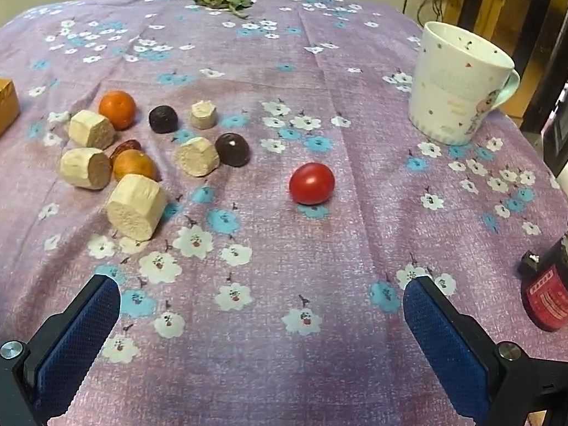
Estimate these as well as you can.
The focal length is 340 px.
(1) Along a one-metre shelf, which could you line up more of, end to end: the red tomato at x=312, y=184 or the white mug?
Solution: the red tomato
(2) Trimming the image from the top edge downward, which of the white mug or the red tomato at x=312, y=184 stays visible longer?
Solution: the red tomato
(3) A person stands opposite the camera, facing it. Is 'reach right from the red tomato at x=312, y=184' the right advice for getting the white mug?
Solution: no
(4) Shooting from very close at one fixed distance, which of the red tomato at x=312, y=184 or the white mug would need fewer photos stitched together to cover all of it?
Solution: the red tomato
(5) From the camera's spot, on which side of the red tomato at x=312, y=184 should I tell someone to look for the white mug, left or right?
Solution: right
